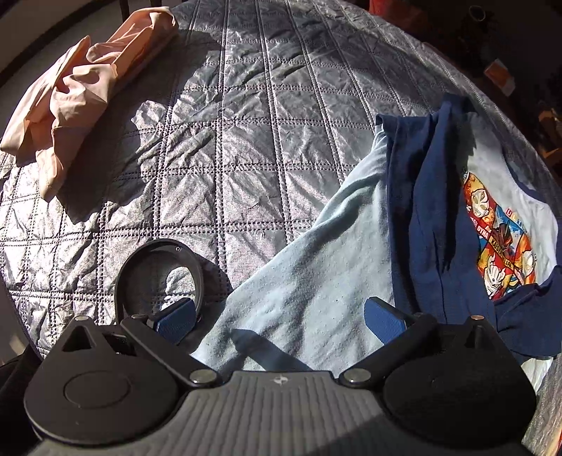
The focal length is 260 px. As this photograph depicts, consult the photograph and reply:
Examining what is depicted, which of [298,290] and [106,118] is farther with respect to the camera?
[106,118]

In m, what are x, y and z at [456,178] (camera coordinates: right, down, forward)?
(0.184, -0.062, 0.222)

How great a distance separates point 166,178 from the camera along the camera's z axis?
7.62 inches

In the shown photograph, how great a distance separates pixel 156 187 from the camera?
7.52 inches

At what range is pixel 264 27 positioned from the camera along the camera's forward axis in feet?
0.901

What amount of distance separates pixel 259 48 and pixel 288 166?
0.179m

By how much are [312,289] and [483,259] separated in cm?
18.1

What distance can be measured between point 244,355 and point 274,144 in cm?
16.7

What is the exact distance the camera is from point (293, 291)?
172 millimetres

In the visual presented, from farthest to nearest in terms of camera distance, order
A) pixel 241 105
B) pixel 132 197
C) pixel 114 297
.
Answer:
pixel 241 105, pixel 132 197, pixel 114 297

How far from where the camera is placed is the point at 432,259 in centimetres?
18.6

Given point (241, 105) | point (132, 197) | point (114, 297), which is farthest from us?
point (241, 105)

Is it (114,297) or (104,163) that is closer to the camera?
(114,297)

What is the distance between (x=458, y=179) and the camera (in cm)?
22.3

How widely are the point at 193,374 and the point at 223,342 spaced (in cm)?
10.4

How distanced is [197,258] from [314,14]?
1.318 feet

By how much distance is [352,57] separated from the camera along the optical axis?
27.1 cm

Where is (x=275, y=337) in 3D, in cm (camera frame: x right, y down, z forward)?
(-0.2, 6.6, 16.4)

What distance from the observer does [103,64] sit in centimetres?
19.3

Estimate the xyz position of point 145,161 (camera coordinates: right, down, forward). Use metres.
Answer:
(-0.114, -0.065, 0.195)

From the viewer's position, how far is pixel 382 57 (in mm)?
280

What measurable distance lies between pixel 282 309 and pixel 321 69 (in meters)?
0.259

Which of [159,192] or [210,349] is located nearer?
[210,349]
